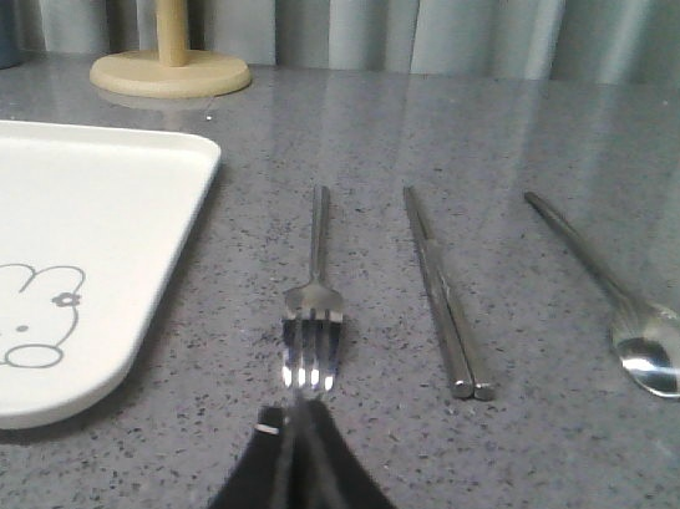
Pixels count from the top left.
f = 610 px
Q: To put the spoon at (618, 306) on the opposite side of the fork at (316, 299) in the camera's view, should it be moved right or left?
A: left
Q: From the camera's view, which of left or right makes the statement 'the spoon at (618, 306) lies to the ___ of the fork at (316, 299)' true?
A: right
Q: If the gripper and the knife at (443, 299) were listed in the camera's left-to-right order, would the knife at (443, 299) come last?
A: yes
